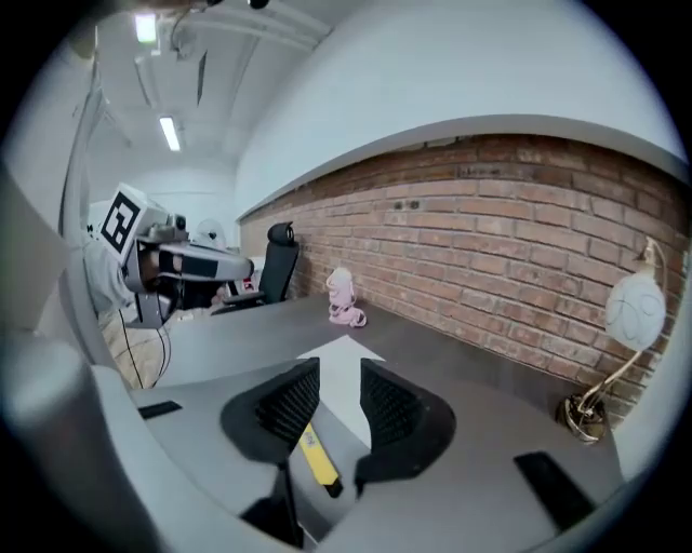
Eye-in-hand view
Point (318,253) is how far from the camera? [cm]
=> 107.0cm
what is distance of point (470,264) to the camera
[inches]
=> 17.2in
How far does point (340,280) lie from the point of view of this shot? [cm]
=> 67.2cm
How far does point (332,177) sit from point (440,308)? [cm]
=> 89.3cm
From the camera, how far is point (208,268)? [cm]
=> 14.3cm
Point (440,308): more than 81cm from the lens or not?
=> no
